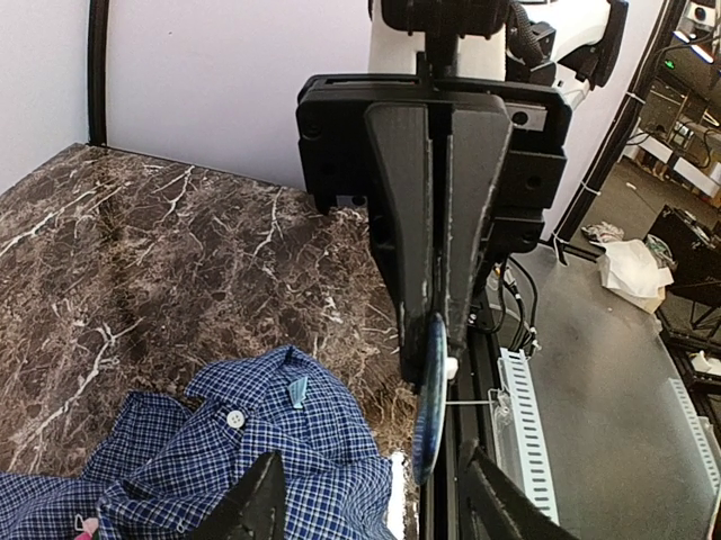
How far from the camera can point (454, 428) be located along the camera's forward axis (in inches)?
14.66

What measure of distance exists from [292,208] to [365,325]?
0.836 feet

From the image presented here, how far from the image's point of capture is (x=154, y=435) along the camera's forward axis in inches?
11.05

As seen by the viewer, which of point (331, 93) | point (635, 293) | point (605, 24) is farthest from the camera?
point (635, 293)

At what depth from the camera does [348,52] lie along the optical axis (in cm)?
56.6

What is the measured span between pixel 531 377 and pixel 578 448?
0.371ft

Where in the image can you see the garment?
(282, 450)

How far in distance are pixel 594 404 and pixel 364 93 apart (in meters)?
0.511

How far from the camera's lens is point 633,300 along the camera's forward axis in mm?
640

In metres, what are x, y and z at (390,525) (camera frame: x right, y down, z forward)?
(0.031, 0.218, 0.278)

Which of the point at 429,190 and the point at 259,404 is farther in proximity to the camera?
the point at 259,404

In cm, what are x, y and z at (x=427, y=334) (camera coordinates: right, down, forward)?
(1.7, 1.5, 8.9)

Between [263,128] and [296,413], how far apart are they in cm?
55.6

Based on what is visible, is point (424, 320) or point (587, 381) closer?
point (424, 320)

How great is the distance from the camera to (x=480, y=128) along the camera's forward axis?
105 mm

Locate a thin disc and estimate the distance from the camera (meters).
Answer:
(428, 399), 0.076 meters

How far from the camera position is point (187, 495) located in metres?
0.189

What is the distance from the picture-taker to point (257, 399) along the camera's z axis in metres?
0.251

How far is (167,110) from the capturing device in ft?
2.154
